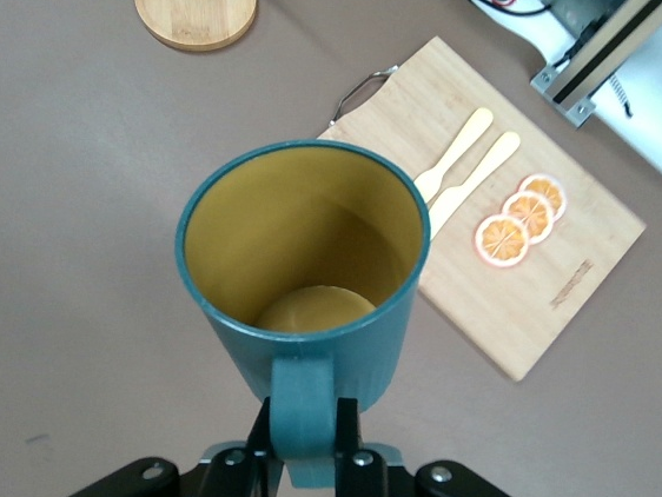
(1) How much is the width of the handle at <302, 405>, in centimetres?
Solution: 1.8 centimetres.
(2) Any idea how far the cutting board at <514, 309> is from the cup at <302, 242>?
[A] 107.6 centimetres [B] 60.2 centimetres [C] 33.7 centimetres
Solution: [C]
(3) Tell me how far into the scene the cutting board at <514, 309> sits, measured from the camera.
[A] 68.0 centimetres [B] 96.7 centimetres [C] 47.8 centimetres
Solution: [C]
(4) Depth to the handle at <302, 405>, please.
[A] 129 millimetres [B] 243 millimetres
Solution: [A]
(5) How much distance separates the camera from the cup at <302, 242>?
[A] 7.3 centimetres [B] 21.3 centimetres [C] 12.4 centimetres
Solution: [B]
